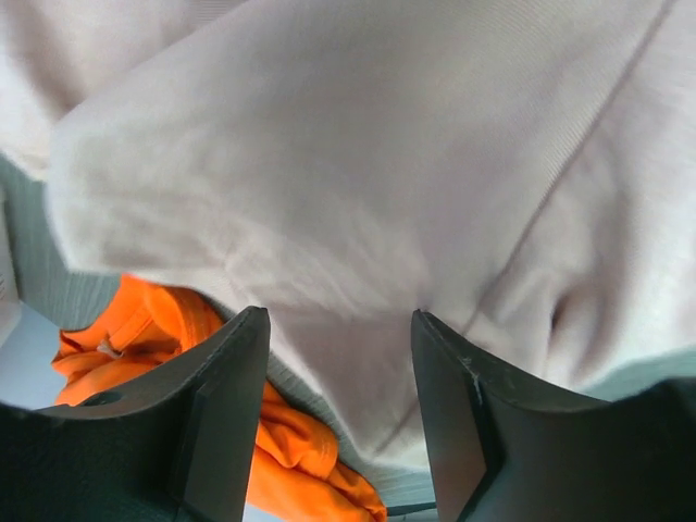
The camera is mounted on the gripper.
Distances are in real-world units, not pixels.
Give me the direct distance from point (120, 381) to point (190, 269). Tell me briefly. Going straight from point (120, 381) to point (190, 269) covers 14.4 cm.
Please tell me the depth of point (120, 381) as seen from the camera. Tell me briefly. From the lens, point (120, 381) is about 26.3 cm away.
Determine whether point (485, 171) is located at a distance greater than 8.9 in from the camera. No
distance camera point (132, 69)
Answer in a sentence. The estimated depth of point (132, 69) from the camera is 13.8 cm.
